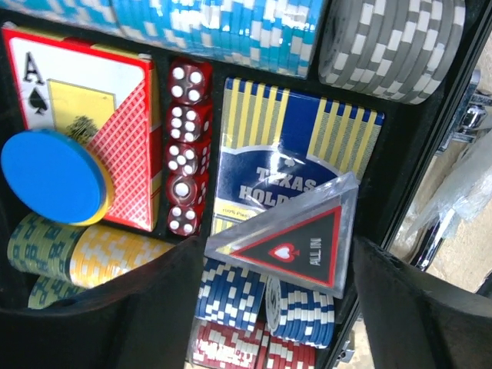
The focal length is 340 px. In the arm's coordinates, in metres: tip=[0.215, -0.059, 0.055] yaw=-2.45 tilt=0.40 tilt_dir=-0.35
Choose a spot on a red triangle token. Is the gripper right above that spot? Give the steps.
Red triangle token: at (297, 242)
Spot straight below the gripper: (278, 248)
Gap right in the image ≈ 0.008 m
Gap up in the image ≈ 0.006 m
Image right, in the arm's axes = (cos(yaw), sin(yaw)) = (cos(-2.45), sin(-2.45)) = (-0.770, -0.638)
Image up, in the arm's axes = (-sin(yaw), cos(yaw)) = (0.638, -0.770)
Move = gap right * image right + gap up * image up = 0.008 * (-0.770, -0.638) + 0.006 * (0.638, -0.770) = (-0.002, -0.010) m
Target = tip + move = (0.215, -0.059) + (-0.002, -0.010) = (0.213, -0.069) m
Length of the move = sqrt((-0.002)^2 + (-0.010)^2) = 0.010 m
Lined up (within 0.02 m)? 0.010 < 0.02, so yes
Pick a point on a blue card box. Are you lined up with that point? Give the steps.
Blue card box: at (289, 146)
Spot straight below the gripper: (278, 248)
Gap right in the image ≈ 0.001 m
Gap up in the image ≈ 0.042 m
Image right, in the arm's axes = (cos(yaw), sin(yaw)) = (cos(-2.45), sin(-2.45)) = (-0.770, -0.638)
Image up, in the arm's axes = (-sin(yaw), cos(yaw)) = (0.638, -0.770)
Move = gap right * image right + gap up * image up = 0.001 * (-0.770, -0.638) + 0.042 * (0.638, -0.770) = (0.026, -0.033) m
Target = tip + move = (0.215, -0.059) + (0.026, -0.033) = (0.241, -0.092) m
Length of the move = sqrt(0.026^2 + (-0.033)^2) = 0.042 m
Lined up (within 0.02 m)? 0.042 >= 0.02, so no
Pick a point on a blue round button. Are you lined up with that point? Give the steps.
Blue round button: at (54, 175)
Spot straight below the gripper: (278, 248)
Gap right in the image ≈ -0.109 m
Gap up in the image ≈ 0.025 m
Image right, in the arm's axes = (cos(yaw), sin(yaw)) = (cos(-2.45), sin(-2.45)) = (-0.770, -0.638)
Image up, in the arm's axes = (-sin(yaw), cos(yaw)) = (0.638, -0.770)
Move = gap right * image right + gap up * image up = -0.109 * (-0.770, -0.638) + 0.025 * (0.638, -0.770) = (0.100, 0.050) m
Target = tip + move = (0.215, -0.059) + (0.100, 0.050) = (0.315, -0.009) m
Length of the move = sqrt(0.100^2 + 0.050^2) = 0.112 m
Lined up (within 0.02 m)? 0.112 >= 0.02, so no
